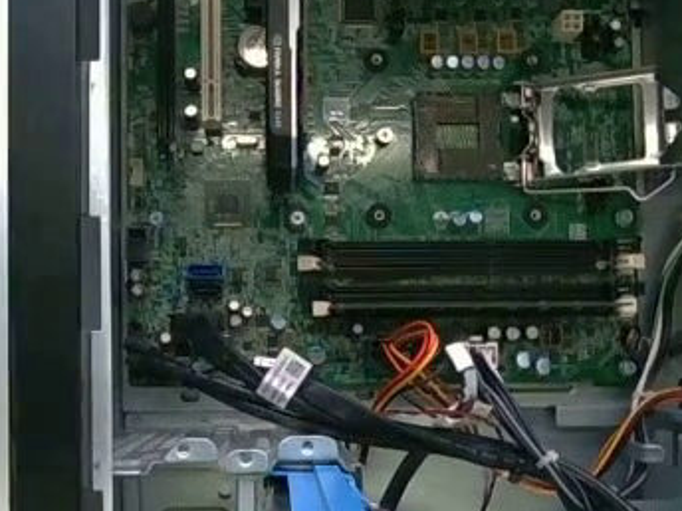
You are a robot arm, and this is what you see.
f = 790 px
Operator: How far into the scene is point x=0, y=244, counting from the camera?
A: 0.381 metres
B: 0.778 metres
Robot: A
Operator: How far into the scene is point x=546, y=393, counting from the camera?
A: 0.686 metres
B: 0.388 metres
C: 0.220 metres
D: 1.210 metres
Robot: B
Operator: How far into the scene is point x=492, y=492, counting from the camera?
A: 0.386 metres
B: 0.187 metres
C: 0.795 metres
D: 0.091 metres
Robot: A
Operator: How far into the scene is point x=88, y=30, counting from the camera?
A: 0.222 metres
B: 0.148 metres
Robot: A
